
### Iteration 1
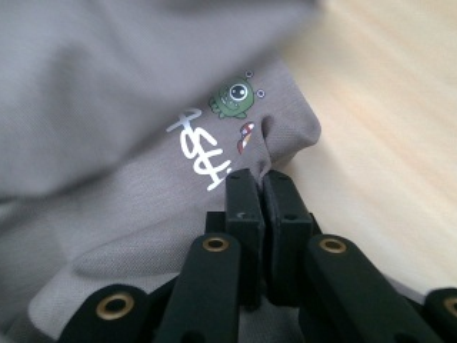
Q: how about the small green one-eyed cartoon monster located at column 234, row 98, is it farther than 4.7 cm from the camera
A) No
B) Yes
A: B)

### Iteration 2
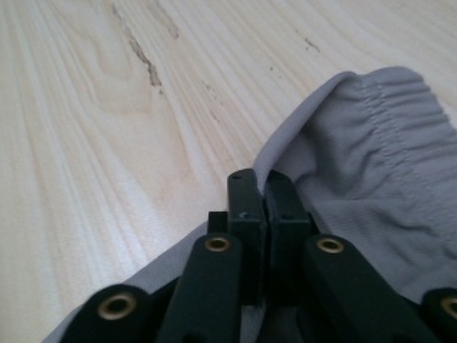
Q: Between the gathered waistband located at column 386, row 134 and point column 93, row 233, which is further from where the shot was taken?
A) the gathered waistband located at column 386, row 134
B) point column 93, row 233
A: B)
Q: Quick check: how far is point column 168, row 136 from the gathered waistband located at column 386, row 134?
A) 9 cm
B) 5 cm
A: A)
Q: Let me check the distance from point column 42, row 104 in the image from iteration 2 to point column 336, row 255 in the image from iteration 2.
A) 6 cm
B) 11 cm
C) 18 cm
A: C)
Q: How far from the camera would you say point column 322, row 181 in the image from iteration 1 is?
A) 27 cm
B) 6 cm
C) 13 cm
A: C)

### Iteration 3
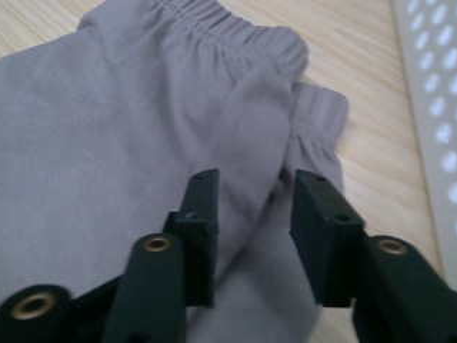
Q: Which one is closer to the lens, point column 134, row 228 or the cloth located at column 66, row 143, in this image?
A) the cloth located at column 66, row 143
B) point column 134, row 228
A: B)
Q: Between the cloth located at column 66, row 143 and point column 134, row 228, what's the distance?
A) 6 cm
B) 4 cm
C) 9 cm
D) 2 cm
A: A)
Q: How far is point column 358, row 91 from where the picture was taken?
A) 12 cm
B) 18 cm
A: B)
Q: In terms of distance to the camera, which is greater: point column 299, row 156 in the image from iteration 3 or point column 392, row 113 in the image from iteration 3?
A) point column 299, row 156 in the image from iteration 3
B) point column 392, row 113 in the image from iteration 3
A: B)
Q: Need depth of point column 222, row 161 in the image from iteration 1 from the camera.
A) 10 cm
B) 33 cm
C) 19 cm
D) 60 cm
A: A)
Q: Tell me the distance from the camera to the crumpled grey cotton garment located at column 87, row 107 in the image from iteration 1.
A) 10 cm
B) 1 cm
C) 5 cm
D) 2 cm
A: A)
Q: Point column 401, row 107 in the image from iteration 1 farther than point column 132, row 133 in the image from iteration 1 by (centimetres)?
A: 4 cm
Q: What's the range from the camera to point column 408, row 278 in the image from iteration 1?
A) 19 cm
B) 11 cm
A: B)
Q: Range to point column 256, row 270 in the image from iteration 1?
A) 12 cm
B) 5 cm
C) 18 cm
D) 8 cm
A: D)
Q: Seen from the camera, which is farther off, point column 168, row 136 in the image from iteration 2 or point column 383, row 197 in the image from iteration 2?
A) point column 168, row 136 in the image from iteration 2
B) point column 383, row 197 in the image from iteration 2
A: A)
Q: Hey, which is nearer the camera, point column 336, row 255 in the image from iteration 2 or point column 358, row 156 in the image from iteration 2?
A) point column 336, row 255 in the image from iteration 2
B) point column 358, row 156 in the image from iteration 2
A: A)
